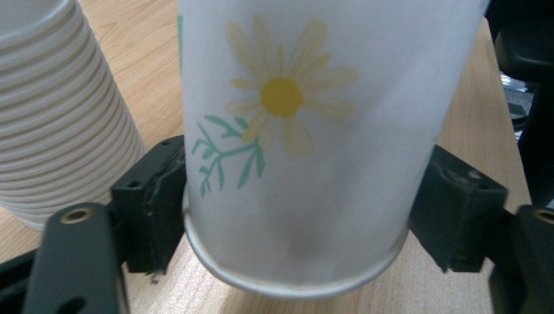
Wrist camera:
Measured from the camera, the spot at pixel x=329, y=217 is 0.064m away.
The distance from the camera to the spot at pixel x=515, y=34 is 0.274m.
Along the camera's viewing axis, the spot at pixel x=222, y=211 is 0.068m out.
